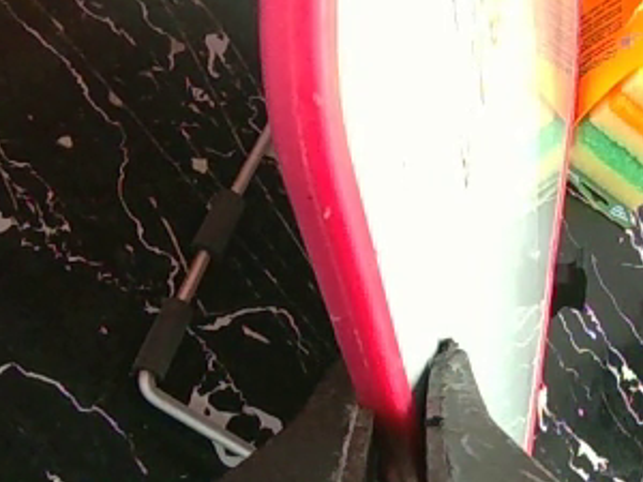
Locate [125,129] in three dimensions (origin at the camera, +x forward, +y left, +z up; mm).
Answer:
(294, 66, 38)

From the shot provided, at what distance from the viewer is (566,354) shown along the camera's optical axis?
402 millimetres

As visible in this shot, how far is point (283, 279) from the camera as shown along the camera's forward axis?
31.2 centimetres

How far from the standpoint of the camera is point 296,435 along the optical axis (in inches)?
4.06

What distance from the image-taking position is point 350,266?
0.093 meters

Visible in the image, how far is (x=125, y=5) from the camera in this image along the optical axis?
315mm

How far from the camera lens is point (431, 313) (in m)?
0.131

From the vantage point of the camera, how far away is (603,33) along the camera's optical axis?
469mm

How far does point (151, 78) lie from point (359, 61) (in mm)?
234

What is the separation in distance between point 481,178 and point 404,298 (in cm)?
7.3

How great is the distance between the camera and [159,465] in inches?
10.06

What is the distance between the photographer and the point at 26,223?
10.24 inches

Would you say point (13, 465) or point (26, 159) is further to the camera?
point (26, 159)

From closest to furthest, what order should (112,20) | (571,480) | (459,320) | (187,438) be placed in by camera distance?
(459,320), (187,438), (112,20), (571,480)

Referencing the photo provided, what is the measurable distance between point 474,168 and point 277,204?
164 millimetres

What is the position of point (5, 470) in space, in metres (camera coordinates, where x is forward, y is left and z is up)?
(0.230, 0.084, -0.061)

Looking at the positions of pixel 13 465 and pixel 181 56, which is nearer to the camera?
pixel 13 465

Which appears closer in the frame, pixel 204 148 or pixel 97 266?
pixel 97 266

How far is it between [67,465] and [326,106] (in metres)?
0.192

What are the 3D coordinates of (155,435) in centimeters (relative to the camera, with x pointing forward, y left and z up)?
(25.8, 5.0, -5.9)

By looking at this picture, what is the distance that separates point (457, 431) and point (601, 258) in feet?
1.236

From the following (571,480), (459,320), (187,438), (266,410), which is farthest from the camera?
(571,480)

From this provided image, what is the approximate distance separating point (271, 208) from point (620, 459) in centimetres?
21.9
